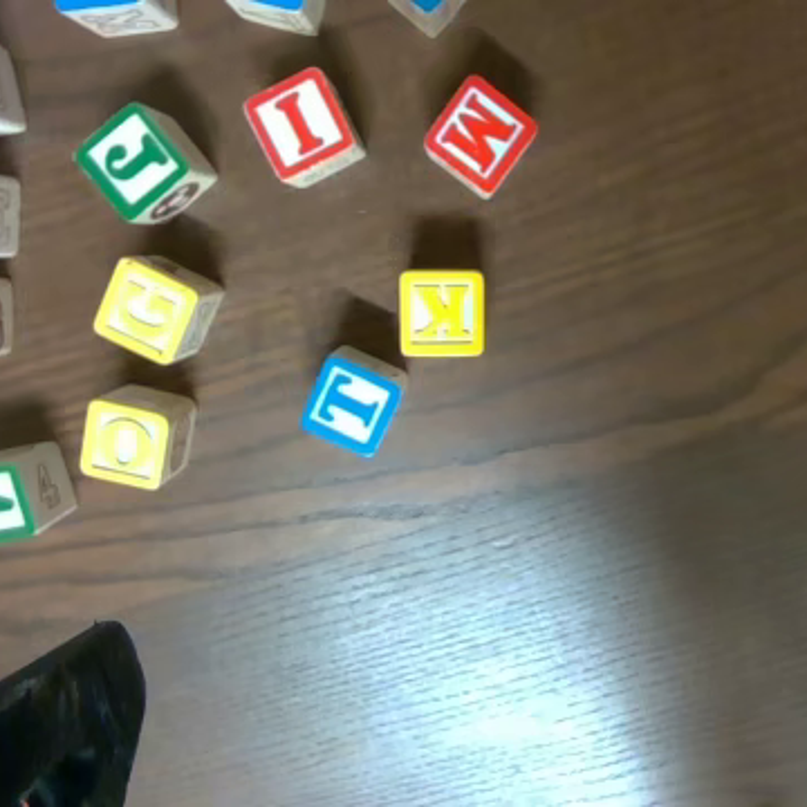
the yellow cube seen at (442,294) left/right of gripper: left
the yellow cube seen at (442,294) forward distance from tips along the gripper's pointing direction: 0.18 meters
